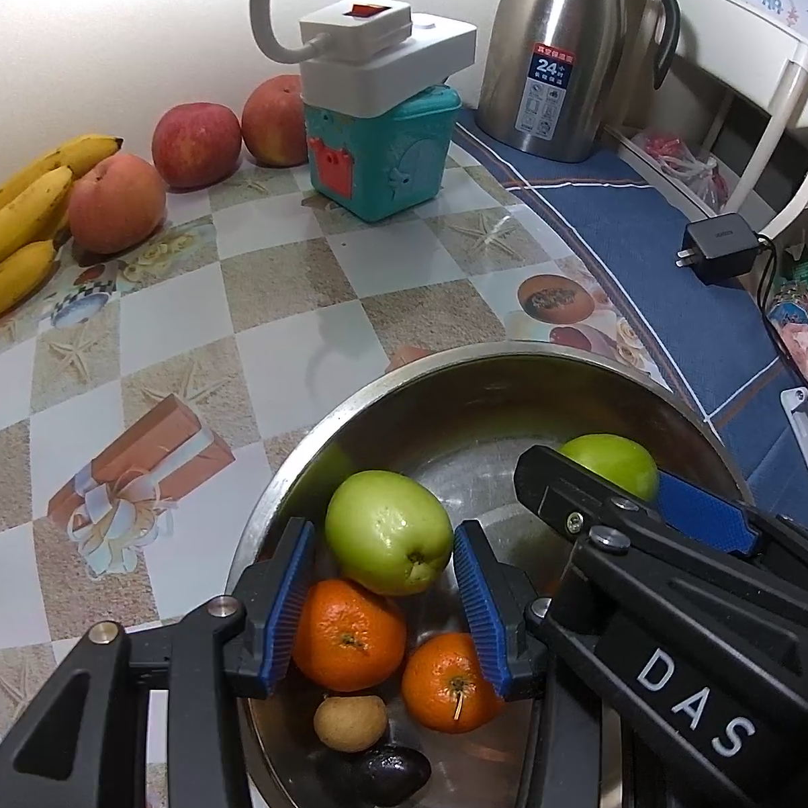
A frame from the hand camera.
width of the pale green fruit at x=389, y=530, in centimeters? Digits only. 3.8
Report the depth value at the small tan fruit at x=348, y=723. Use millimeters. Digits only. 108
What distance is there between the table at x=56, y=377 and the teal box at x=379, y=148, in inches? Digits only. 8.8
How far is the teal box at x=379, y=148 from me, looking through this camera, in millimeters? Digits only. 191
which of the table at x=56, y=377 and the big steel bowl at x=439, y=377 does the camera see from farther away table
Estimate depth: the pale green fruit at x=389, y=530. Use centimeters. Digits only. 10.3
